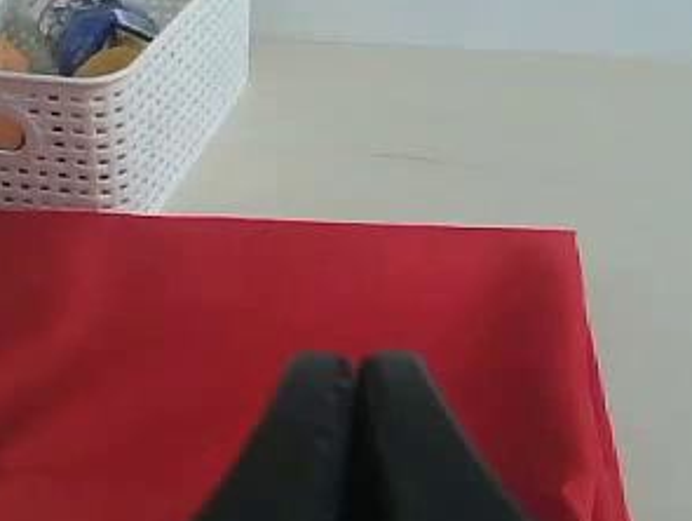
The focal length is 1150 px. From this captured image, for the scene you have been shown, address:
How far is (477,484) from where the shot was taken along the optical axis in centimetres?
9.2

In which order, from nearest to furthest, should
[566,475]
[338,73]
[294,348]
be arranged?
1. [566,475]
2. [294,348]
3. [338,73]

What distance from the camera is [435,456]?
96mm

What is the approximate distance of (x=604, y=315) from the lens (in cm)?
47.3

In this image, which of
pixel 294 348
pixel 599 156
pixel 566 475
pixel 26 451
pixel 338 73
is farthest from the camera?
pixel 338 73

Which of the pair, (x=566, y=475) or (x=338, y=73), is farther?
(x=338, y=73)

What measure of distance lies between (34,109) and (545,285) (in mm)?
217

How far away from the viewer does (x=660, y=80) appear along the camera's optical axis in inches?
25.65

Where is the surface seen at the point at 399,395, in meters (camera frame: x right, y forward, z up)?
(0.005, 0.107, -0.012)

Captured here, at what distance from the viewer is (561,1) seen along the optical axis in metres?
0.66

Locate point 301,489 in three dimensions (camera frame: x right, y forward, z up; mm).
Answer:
(-3, 91, -17)

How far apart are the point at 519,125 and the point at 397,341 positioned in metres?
0.21

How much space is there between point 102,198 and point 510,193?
191 mm

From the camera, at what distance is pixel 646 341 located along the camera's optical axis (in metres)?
0.46

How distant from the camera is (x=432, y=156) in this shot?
580 mm

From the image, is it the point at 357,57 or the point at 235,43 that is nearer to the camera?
the point at 235,43

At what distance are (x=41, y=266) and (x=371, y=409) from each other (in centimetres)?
39.4

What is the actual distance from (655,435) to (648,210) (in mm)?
151

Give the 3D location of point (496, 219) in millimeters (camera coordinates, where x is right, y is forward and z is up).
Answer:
(69, 533, 19)

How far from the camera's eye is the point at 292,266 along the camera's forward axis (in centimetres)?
47.5

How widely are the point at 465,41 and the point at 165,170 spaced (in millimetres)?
234

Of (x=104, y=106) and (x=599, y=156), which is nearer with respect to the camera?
(x=104, y=106)

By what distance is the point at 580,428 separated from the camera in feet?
1.23
